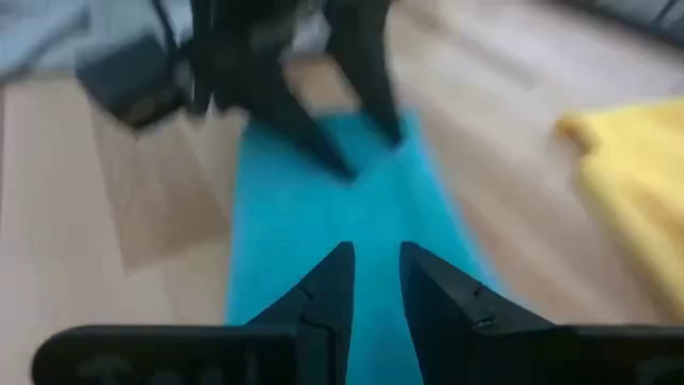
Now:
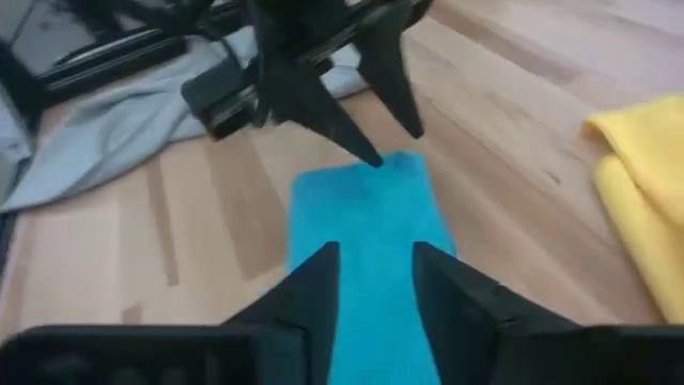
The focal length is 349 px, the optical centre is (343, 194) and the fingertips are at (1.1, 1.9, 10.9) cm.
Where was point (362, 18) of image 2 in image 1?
out of view
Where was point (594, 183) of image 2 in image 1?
[581, 178]
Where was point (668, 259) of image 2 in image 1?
[670, 252]
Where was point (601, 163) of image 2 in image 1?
[586, 159]
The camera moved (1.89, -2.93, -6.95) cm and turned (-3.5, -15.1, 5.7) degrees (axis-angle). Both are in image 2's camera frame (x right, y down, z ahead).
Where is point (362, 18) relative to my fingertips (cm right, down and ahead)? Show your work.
Same point in image 1: out of view, so can't triangulate
Depth by eye ≈ 21.5 cm
Right of the camera = (x - centre x) * depth / focal length = (362 - 343) * 21.5 / 349 = 1.2 cm
Down from the camera = (y - centre y) * depth / focal length = (18 - 194) * 21.5 / 349 = -10.8 cm
Offset = (right, down, depth) - fingertips = (1.2, -10.8, 21.5) - (1.1, 1.9, 10.9) = (0.1, -12.7, 10.6) cm
Between the fingers? no
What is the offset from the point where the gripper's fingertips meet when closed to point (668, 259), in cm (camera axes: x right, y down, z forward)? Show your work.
Same point in image 1: (670, 252)
Lens distortion: small
Corrected for the turn = (670, 252) rotated by (3.5, 15.1, -5.7) degrees = (908, 198)
Shift in x = 908 - 668 = 240 px
Pixels from centre = 908 - 343 = 565 px
Depth = (focal length * move right - pixels from centre * move ahead) / shift = (349 * 1.89 - 565 * (-6.95)) / 240 = (659.61 - (-3926.75)) / 240 = 4586.36 / 240 = 19.1 cm
Right of the camera ≈ 18.0 cm
Down from the camera ≈ 3.6 cm
Offset = (right, down, depth) - fingertips = (18.0, 3.6, 19.1) - (1.1, 1.9, 10.9) = (16.9, 1.7, 8.2) cm
Between the fingers? no
